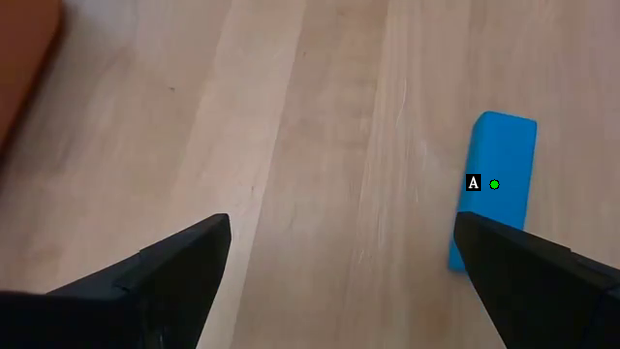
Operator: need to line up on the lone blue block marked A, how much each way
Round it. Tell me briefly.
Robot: You'd go 7 centimeters to the right and 1 centimeter up.
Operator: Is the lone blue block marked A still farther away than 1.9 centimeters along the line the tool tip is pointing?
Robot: yes
